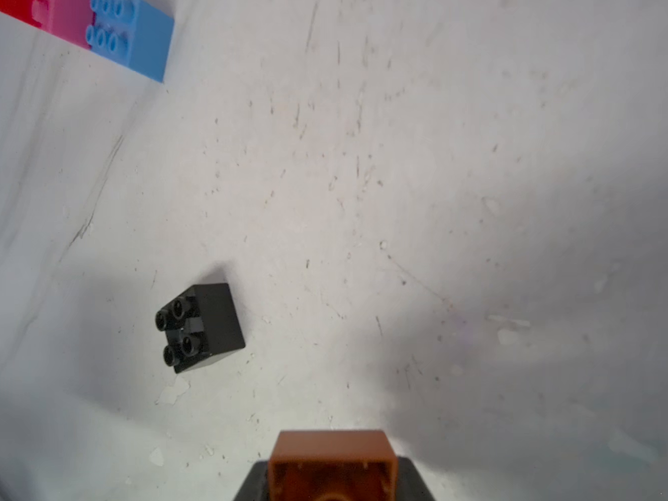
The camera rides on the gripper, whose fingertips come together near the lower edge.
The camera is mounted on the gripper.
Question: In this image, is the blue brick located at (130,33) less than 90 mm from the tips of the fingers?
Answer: No

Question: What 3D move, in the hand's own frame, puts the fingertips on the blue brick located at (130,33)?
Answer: Left 106 mm; up 118 mm; forward 148 mm

